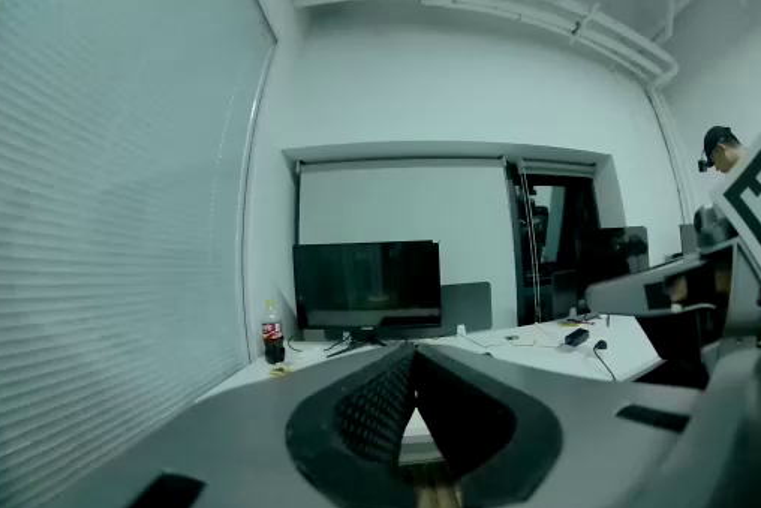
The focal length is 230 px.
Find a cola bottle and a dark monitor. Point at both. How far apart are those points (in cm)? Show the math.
Cola bottle: at (274, 340), depth ≈ 74.2 cm
Dark monitor: at (367, 283), depth ≈ 91.0 cm
Offset across the image ≈ 40.1 cm
Depth offset = 91.0 - 74.2 = 16.8 cm
Total distance = √(offset across the image² + depth offset²) = √(40.1² + 16.8²) = 43.5 cm
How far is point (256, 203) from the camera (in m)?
0.931
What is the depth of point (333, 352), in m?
0.867
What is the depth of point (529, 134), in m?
1.274
